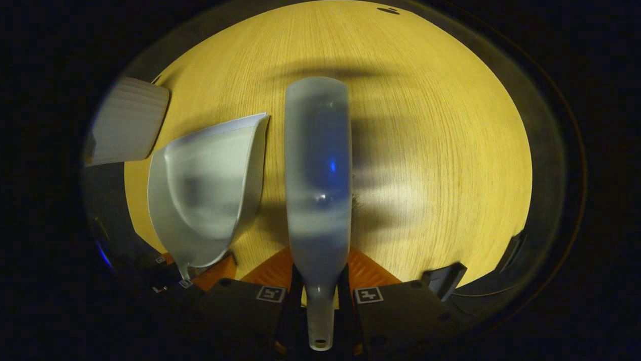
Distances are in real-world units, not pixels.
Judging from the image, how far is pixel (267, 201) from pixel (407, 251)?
Looks like 14.7 cm.
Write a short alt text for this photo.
A fisheye view of a robot gripper holding a long pale tool with a hole in its handle above a wooden table.
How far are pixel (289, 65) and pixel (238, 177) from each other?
The distance is about 13.4 cm.
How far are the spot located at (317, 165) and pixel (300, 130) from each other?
Just about 2.5 cm.
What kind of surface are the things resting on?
A light wood-grain tabletop
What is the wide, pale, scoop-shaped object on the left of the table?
It looks like a dustpan.
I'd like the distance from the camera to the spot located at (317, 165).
8.7 cm or so.
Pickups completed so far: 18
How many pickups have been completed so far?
18 pickups have been completed so far.
